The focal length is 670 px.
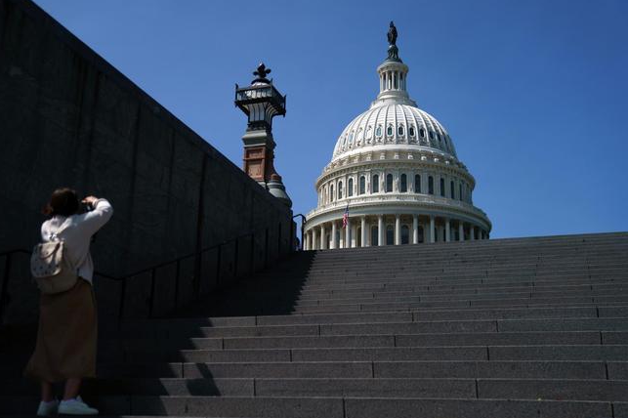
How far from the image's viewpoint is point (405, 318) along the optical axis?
28.3 feet

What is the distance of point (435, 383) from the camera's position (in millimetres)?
5965

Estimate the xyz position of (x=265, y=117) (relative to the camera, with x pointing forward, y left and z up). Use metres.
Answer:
(35.64, 2.61, 4.88)

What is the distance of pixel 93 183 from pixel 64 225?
591cm

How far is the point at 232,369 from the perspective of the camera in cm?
688

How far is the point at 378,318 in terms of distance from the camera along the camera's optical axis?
8739 mm

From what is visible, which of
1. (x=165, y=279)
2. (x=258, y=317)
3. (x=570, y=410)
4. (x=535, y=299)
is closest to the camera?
(x=570, y=410)

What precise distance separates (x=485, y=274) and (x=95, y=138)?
7.71 metres

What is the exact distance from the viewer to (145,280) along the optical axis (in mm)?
12119

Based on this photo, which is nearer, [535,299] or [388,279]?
[535,299]

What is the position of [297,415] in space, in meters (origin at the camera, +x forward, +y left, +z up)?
(5.50, 0.14, -1.70)

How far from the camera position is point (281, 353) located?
7257mm

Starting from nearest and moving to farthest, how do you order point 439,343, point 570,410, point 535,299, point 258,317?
point 570,410 < point 439,343 < point 258,317 < point 535,299

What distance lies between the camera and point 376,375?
647 cm

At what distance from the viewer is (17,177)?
9412 mm

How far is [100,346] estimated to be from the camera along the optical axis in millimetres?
8181

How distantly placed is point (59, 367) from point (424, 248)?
1239 centimetres

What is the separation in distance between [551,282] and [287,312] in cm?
477

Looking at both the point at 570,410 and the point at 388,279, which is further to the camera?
the point at 388,279

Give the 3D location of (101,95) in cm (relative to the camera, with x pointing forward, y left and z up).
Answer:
(1143, 365, 195)

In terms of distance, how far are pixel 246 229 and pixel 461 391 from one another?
11124 mm

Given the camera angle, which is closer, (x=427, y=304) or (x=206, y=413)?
(x=206, y=413)

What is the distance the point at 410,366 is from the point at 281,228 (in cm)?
1279
